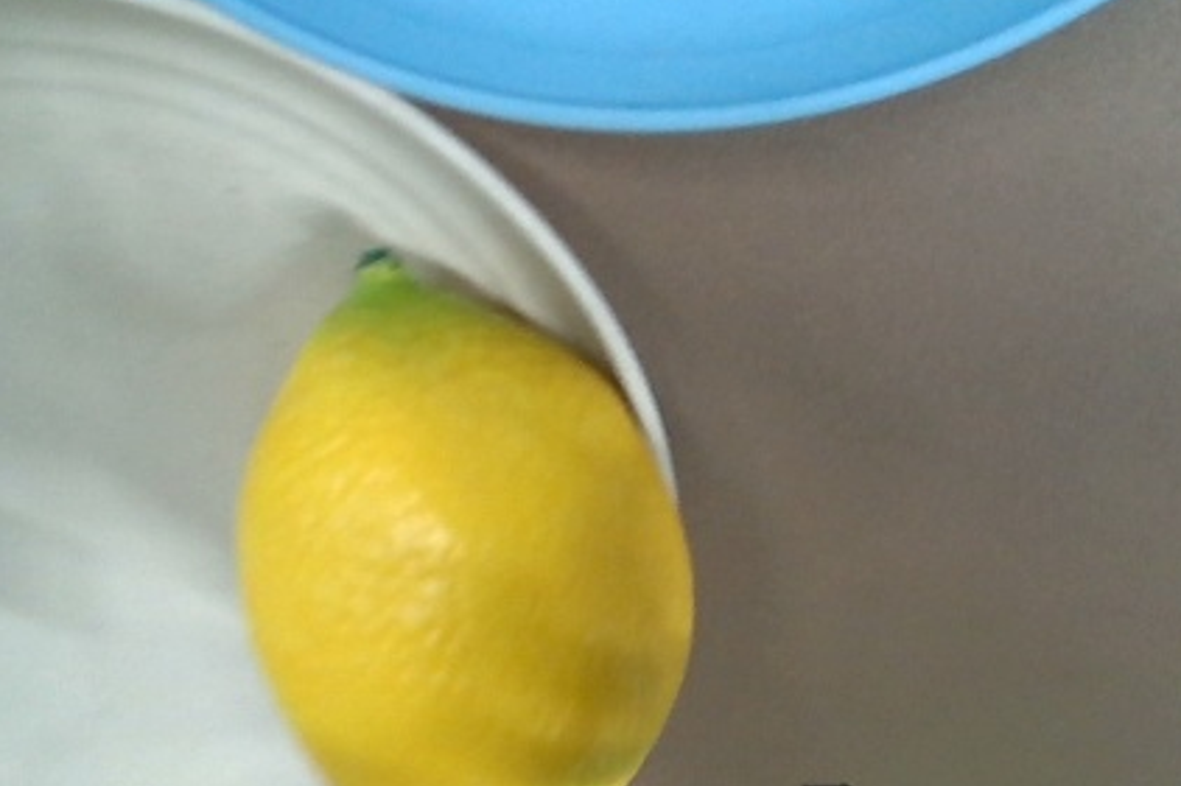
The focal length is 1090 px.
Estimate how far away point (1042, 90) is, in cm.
16.4
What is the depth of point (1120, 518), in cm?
20.6
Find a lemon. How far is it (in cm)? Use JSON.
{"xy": [465, 560], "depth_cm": 15.1}
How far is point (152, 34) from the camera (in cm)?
15.2
